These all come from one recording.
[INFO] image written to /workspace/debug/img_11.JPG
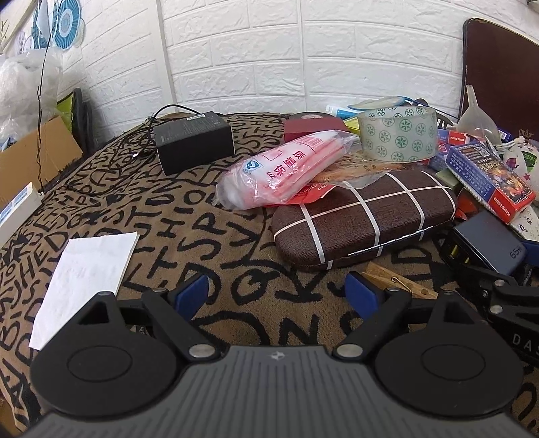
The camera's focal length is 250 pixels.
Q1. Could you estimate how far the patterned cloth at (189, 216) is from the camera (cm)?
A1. 20.2 cm

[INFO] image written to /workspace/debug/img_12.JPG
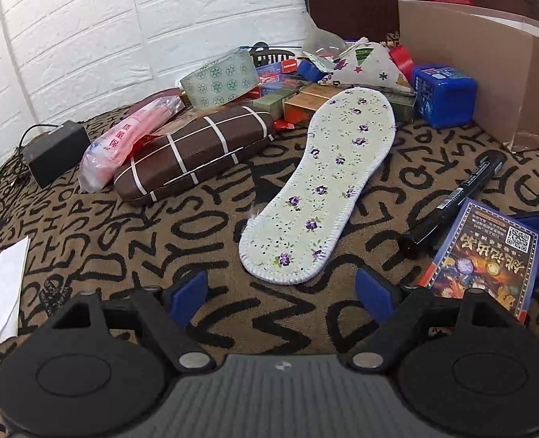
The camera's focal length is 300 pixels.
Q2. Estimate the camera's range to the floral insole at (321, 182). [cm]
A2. 18.3 cm

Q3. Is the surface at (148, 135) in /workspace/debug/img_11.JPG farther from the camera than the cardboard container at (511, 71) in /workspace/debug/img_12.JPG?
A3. yes

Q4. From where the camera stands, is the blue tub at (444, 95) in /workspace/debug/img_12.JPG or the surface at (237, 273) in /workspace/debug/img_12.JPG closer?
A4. the surface at (237, 273) in /workspace/debug/img_12.JPG

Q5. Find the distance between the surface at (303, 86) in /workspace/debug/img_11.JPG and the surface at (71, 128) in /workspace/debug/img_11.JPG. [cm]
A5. 59.5 cm

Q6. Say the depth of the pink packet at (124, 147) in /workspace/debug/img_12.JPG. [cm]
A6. 21.8 cm

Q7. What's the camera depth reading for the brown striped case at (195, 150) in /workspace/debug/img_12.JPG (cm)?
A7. 20.3 cm

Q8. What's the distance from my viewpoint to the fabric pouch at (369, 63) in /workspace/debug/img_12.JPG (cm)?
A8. 24.6 cm

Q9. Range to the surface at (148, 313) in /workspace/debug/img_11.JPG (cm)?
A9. 7.8 cm

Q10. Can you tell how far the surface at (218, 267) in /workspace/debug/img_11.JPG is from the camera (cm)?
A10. 15.5 cm

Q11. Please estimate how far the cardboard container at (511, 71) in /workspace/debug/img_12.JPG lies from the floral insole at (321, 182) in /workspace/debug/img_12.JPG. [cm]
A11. 17.5 cm

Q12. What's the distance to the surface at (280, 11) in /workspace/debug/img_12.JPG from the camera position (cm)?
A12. 39.9 cm

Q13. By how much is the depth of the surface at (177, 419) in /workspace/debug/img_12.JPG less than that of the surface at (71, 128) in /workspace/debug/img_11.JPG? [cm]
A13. 42.5 cm

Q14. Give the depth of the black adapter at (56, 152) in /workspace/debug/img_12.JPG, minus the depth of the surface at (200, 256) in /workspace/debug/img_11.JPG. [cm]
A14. 11.2 cm

